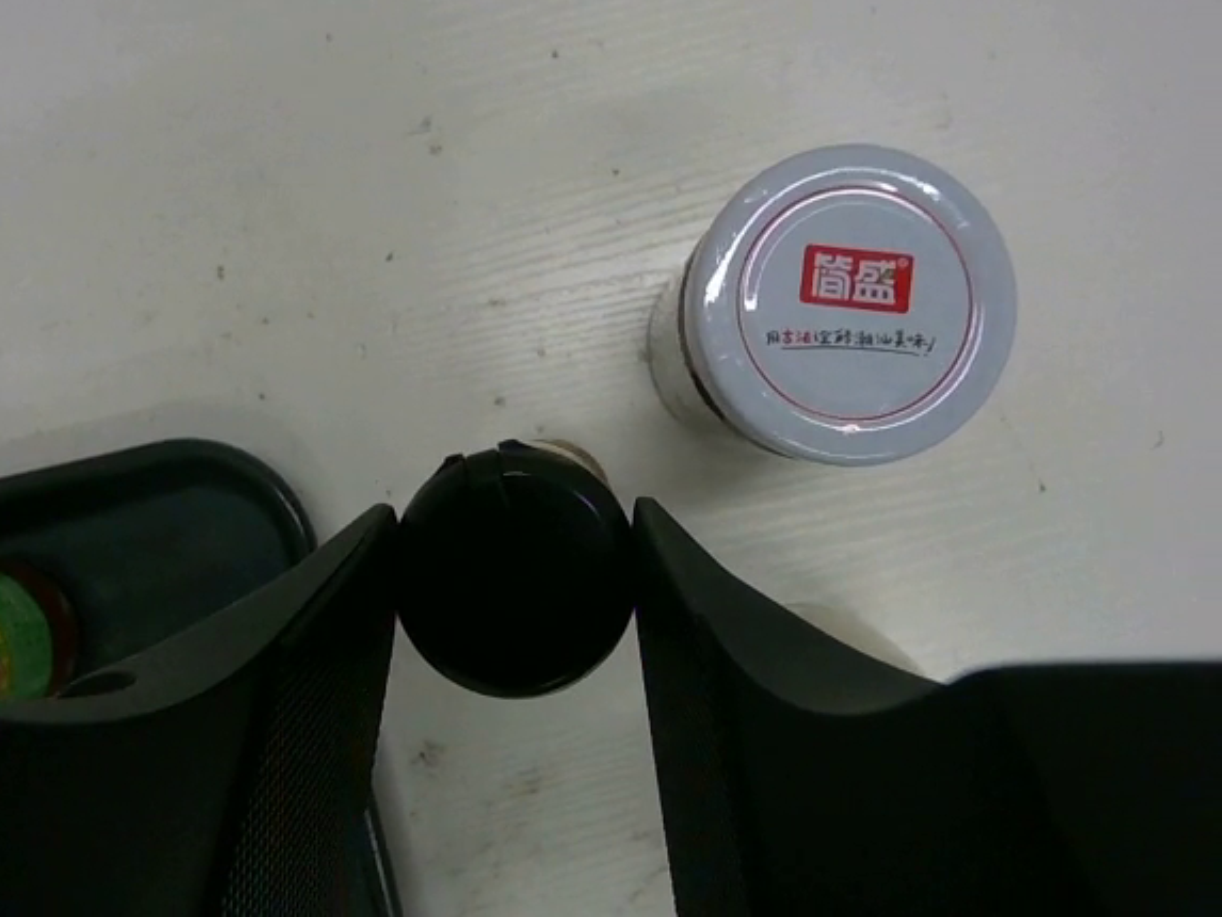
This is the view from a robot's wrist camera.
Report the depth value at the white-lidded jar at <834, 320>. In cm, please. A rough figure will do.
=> 16 centimetres
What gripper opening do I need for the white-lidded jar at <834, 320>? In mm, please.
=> 63 millimetres
